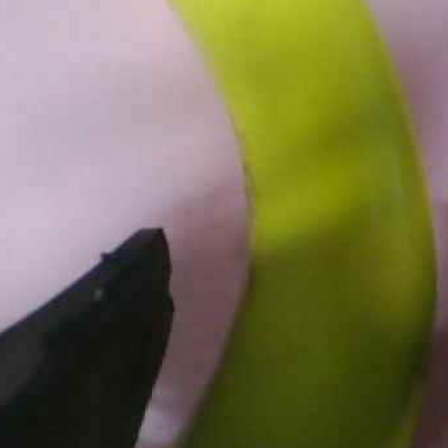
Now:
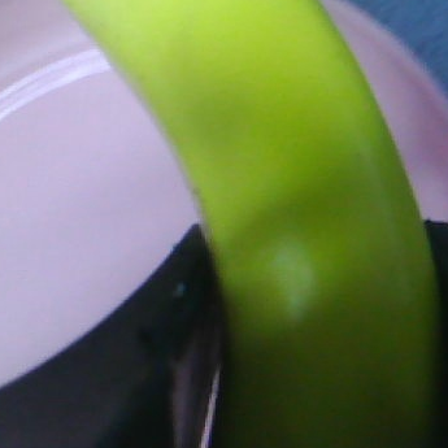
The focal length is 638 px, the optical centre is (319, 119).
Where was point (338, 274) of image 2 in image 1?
moved
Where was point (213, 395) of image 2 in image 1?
on the gripper
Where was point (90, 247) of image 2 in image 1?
[174, 69]
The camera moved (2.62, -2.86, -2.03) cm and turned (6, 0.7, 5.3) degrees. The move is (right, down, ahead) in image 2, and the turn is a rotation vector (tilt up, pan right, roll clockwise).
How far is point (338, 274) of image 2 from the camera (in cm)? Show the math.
Same point in image 1: it moved, so can't triangulate
Depth ≈ 8.6 cm
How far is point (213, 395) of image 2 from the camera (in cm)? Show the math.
Same point in image 1: it moves with the camera, so can't triangulate
Depth ≈ 6.4 cm
